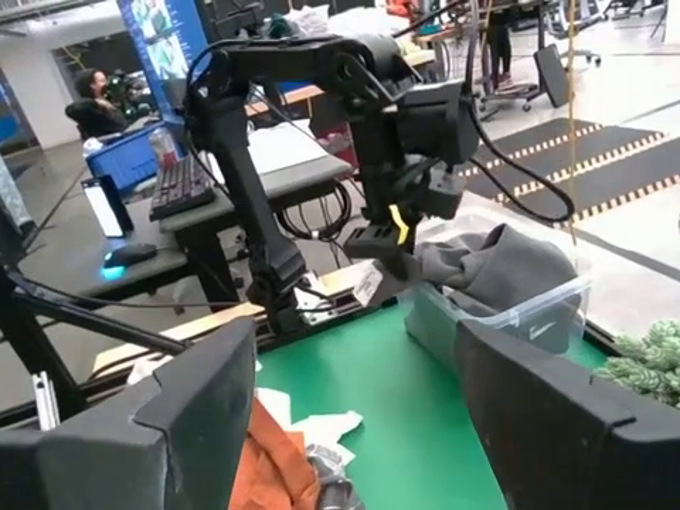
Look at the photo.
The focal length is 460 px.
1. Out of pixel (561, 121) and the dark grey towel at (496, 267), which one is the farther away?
pixel (561, 121)
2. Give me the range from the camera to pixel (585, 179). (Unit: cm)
298.1
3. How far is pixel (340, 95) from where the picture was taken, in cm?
47.7
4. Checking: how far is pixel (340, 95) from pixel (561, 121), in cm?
407.5
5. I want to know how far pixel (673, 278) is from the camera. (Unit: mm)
2028
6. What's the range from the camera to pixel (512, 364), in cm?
8.3
